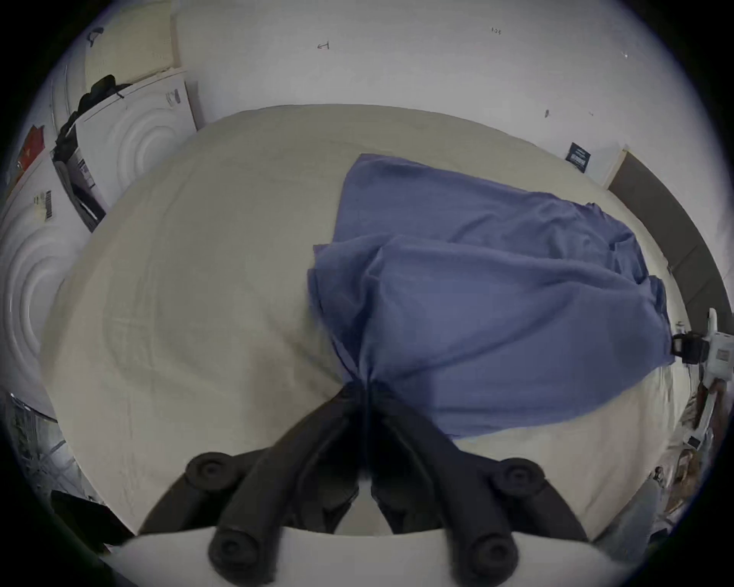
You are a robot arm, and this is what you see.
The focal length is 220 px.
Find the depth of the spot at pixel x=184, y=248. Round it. 0.17 metres
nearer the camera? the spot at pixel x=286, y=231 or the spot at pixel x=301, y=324 the spot at pixel x=301, y=324
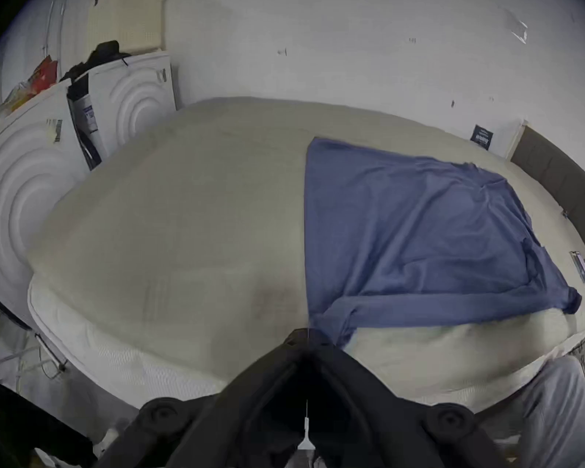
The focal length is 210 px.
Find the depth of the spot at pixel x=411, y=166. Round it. 0.39 metres
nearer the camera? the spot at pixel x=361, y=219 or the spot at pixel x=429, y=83 the spot at pixel x=361, y=219
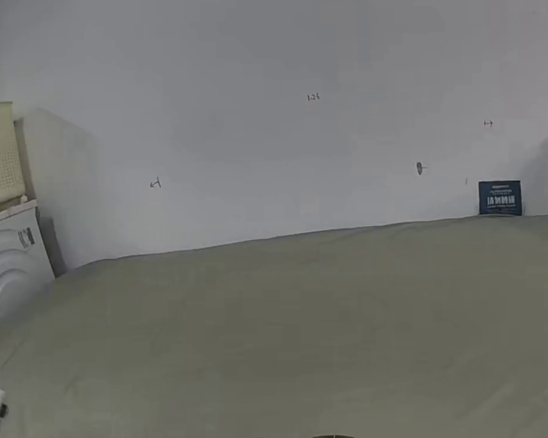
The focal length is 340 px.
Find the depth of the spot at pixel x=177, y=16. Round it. 1.14 metres
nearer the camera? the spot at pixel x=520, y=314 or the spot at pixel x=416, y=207 the spot at pixel x=520, y=314
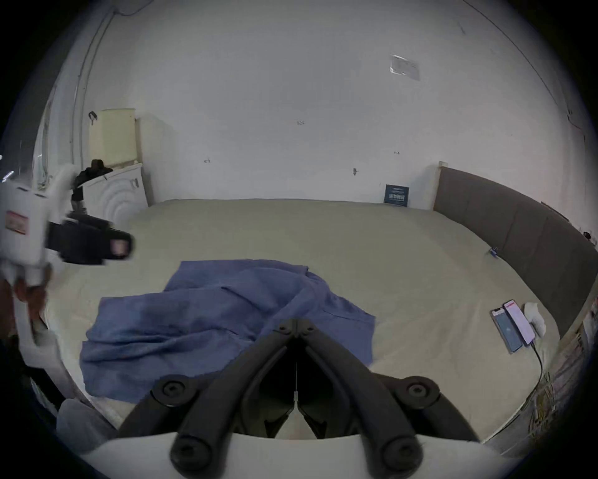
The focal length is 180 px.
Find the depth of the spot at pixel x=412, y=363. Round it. 0.21 metres
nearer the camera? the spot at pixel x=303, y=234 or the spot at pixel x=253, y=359 the spot at pixel x=253, y=359
